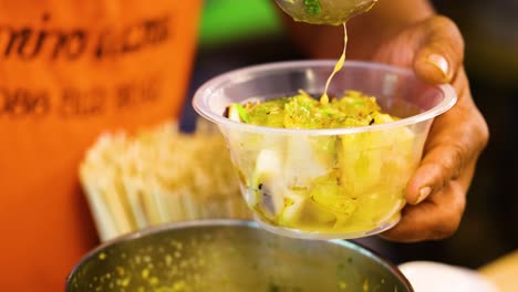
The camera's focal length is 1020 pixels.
Relative to the camera, the bundle of bamboo skewer sits at a depth of sixty-one centimetres.
Along the camera's viewing axis, pixel (x=68, y=107) is sixty-two centimetres out.
From the viewpoint of this photo, pixel (x=364, y=23) is sixty-five centimetres away.
The distance from the camera to pixel (x=65, y=91) is sixty-two centimetres.
